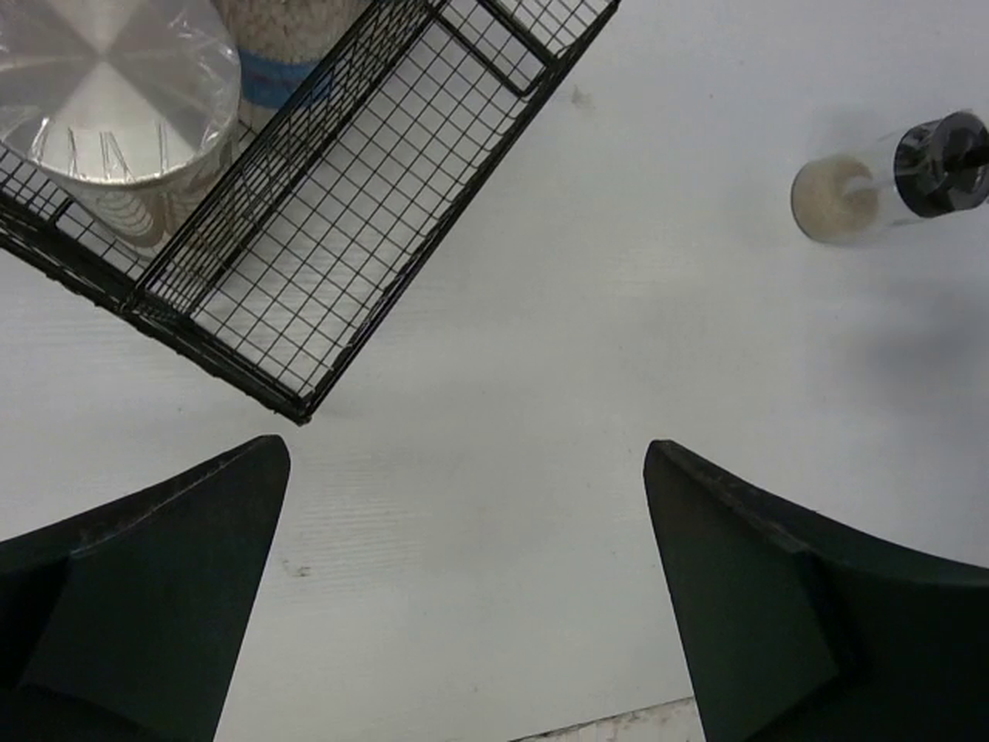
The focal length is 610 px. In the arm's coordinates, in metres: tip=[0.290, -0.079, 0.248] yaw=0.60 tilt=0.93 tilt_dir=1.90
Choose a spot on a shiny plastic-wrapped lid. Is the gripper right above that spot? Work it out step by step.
Shiny plastic-wrapped lid: at (121, 88)
Going straight down, the gripper lands at: (350, 407)
Offset right in the picture: about -0.084 m
Offset up in the picture: about 0.094 m
Picture right, in the arm's axes = (cos(yaw), sin(yaw)) = (cos(0.60), sin(0.60)) = (0.825, 0.565)
Picture up, in the arm's axes = (-sin(yaw), cos(yaw)) = (-0.565, 0.825)
Move = offset right * picture right + offset up * picture up = -0.084 * (0.825, 0.565) + 0.094 * (-0.565, 0.825) = (-0.122, 0.030) m
New position = tip + move = (0.290, -0.079) + (-0.122, 0.030) = (0.168, -0.049) m
Distance to move = sqrt((-0.122)^2 + 0.030^2) = 0.126 m
Lined up (within 0.02 m)? 0.126 >= 0.02, so no
